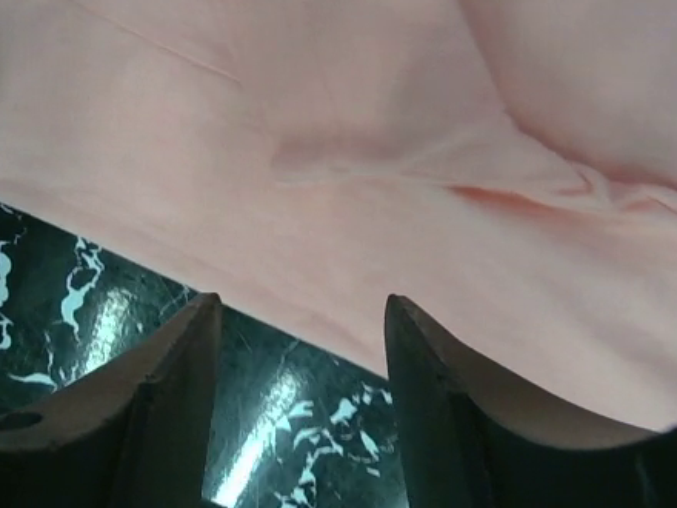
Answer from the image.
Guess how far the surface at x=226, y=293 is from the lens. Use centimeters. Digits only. 23.9
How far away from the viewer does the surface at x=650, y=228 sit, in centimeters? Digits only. 20.5
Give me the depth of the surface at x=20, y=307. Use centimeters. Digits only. 25.6
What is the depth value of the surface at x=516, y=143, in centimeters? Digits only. 19.7
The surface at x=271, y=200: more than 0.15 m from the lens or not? yes
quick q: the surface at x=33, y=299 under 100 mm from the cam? no
